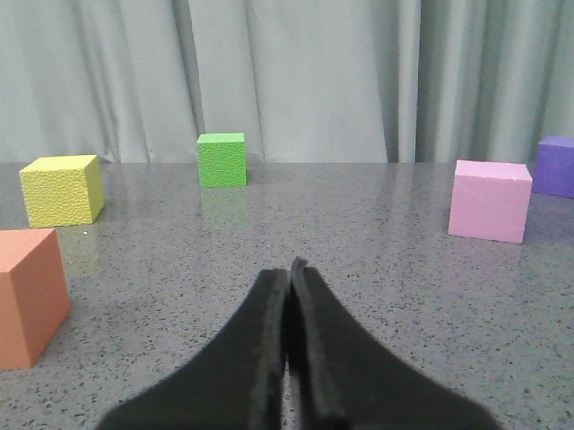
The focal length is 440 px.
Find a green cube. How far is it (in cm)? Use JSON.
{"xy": [220, 150], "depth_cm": 56.5}
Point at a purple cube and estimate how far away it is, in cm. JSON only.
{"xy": [554, 161], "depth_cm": 51.6}
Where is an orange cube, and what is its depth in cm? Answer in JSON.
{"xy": [34, 304], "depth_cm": 26.0}
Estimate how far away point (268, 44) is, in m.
0.670
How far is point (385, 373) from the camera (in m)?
0.068
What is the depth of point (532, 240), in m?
0.405
